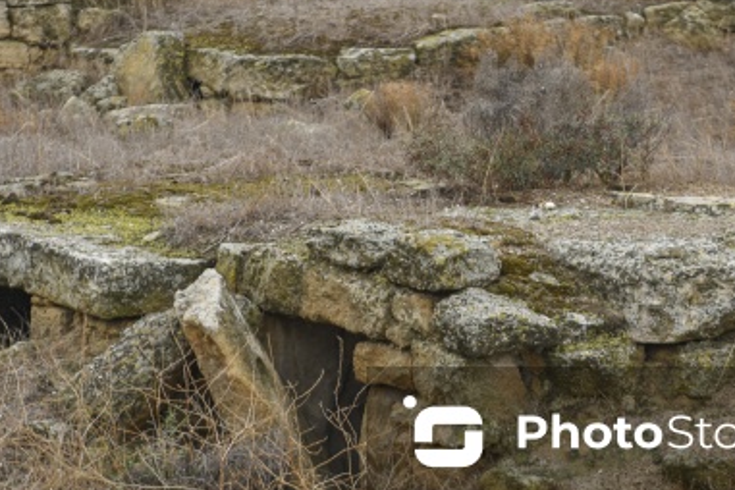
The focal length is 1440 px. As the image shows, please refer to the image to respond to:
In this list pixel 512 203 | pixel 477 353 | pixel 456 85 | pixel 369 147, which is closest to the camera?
pixel 477 353

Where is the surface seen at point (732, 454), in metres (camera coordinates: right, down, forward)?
(1.30, 0.74, 5.14)

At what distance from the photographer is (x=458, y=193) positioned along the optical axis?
7.09 meters

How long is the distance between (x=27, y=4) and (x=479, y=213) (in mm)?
6075

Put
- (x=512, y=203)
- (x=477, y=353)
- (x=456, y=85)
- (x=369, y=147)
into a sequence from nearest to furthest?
(x=477, y=353)
(x=512, y=203)
(x=369, y=147)
(x=456, y=85)

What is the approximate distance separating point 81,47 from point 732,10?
17.9 feet

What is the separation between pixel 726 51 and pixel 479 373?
703 cm

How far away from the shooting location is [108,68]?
11135mm

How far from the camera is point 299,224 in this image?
6508 mm

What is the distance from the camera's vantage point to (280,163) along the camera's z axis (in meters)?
7.86

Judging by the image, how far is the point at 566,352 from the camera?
5.54 meters

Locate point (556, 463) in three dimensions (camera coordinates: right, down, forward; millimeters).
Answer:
(718, 832, 5470)

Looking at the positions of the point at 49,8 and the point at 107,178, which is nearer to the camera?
the point at 107,178

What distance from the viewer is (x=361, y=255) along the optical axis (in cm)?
593

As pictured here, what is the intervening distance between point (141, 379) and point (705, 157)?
11.8 feet

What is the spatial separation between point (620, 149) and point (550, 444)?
2.21 m

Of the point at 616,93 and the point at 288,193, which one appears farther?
the point at 616,93

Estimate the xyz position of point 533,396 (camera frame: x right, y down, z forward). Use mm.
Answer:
(649, 593, 5644)

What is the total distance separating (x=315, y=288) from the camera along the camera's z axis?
239 inches

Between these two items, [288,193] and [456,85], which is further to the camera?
[456,85]

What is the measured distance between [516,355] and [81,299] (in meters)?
1.99

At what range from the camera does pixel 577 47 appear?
10147 mm

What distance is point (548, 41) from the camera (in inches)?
408
